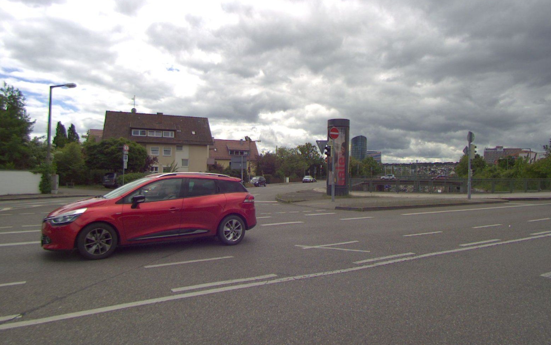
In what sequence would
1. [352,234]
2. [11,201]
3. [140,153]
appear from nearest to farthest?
[352,234], [11,201], [140,153]

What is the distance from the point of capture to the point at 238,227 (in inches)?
293

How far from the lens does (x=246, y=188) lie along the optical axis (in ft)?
25.2

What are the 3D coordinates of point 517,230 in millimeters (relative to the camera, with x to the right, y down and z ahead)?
(6172, 1424, 9313)

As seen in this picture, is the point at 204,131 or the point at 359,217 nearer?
the point at 359,217

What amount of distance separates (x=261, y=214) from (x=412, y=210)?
896 cm

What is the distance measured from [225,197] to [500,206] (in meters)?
15.2

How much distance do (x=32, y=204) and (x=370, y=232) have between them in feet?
50.3

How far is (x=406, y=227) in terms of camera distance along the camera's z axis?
9.76 m

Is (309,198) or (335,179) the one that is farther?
(335,179)

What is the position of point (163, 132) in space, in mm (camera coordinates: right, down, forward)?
(-17391, -5901, 53433)

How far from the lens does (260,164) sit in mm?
71405

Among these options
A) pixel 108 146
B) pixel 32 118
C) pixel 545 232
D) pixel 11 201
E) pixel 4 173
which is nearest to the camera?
pixel 545 232

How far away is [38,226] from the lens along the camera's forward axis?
901 cm

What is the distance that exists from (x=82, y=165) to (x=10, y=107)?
15671 millimetres

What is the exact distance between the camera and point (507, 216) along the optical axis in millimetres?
12875

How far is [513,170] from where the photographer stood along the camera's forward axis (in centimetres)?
5851

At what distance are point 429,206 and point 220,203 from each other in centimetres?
1251

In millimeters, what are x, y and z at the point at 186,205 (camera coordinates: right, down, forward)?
(-1730, 620, 6722)

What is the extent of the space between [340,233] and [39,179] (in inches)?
941

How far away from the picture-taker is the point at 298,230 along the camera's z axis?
9008 millimetres

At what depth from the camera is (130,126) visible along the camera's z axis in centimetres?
5142

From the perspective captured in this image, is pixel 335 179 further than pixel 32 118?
No
